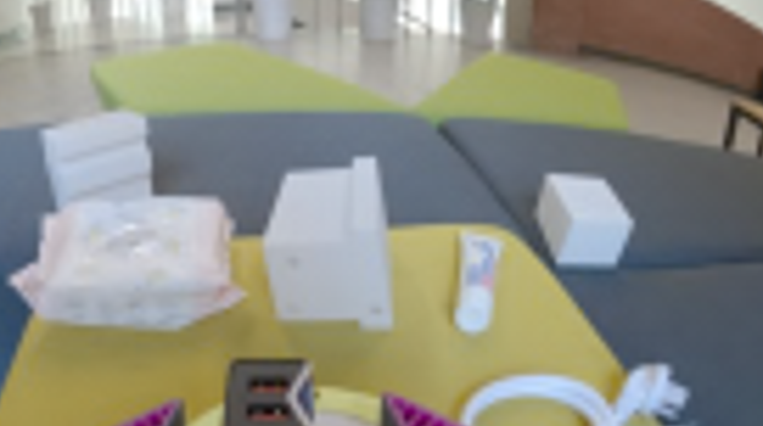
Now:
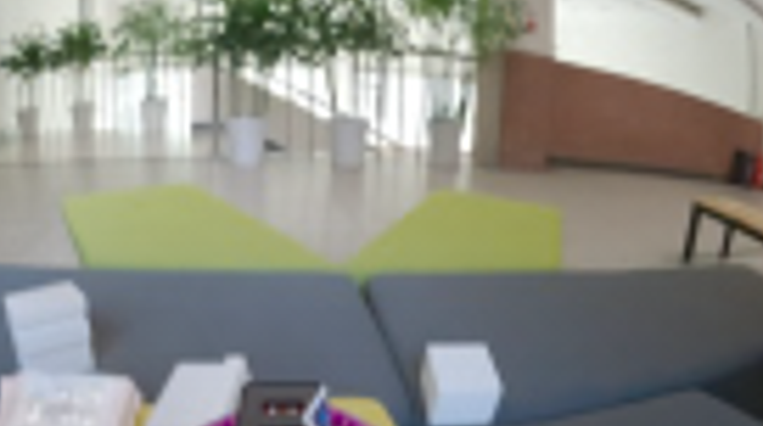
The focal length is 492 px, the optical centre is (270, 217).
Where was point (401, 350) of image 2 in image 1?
[502, 187]
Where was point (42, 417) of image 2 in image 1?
[104, 254]
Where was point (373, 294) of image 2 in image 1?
[454, 134]
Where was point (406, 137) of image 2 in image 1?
[435, 18]
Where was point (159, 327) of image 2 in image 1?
[227, 165]
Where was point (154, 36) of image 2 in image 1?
out of view
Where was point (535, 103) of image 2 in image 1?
out of view
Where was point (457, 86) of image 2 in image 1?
out of view
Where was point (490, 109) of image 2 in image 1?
out of view
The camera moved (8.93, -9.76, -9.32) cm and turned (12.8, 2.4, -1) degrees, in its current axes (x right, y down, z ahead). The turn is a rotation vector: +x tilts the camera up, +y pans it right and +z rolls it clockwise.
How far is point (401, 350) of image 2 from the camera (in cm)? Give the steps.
In image 1: (502, 187)
Lens distortion: too large to triangulate
Estimated depth ≈ 70.0 cm
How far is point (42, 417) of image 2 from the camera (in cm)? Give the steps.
In image 1: (104, 254)
Lens distortion: too large to triangulate
Estimated depth ≈ 40.8 cm
